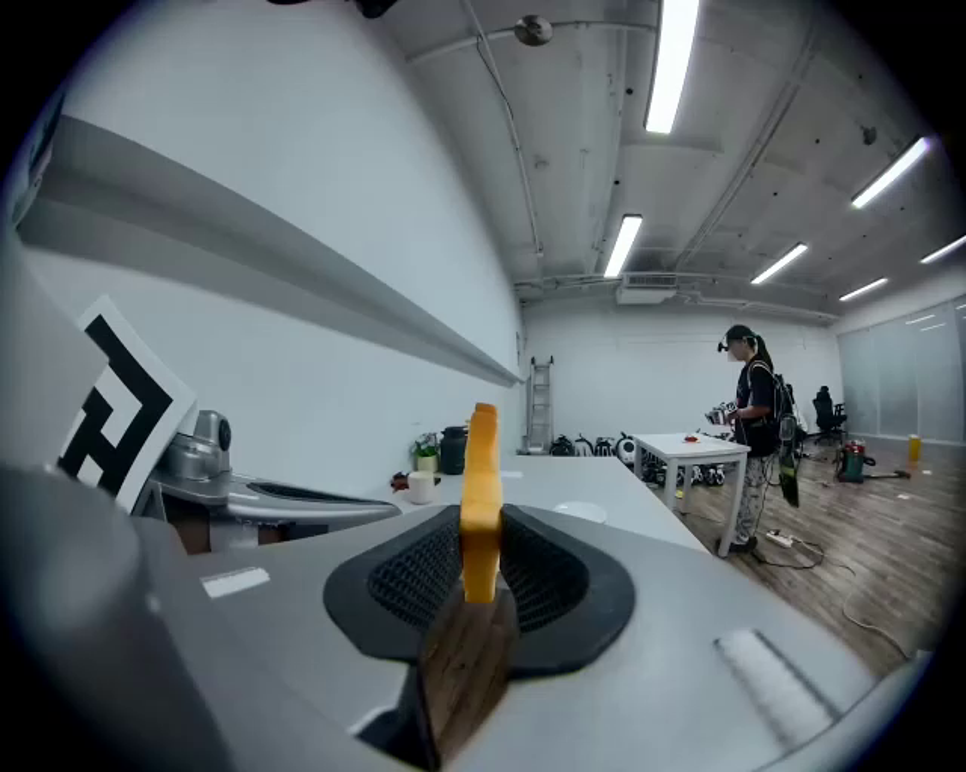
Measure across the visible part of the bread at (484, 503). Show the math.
Actual span ~ 1.9 cm
Edge pixels: (461, 502), (502, 504)
Span in the image = sqrt((502 - 461)**2 + (504 - 502)**2) = 41 px
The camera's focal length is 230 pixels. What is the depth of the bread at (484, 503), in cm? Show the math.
Depth = focal length * actual span / span in the image = 230 * 1.9 / 41 = 10.7 cm
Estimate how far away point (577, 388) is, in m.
3.741
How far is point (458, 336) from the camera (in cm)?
127.9
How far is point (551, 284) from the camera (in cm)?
343.6
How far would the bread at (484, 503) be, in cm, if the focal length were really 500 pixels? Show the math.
Depth = focal length * actual span / span in the image = 500 * 1.9 / 41 = 23.2 cm
